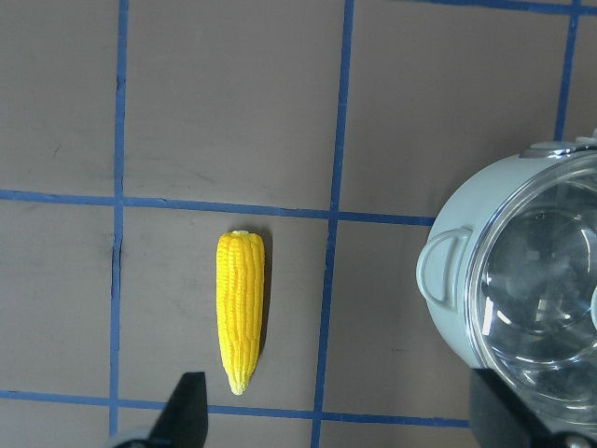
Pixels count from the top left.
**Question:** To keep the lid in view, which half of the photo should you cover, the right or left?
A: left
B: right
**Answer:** A

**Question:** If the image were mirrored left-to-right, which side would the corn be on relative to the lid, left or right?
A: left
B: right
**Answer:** B

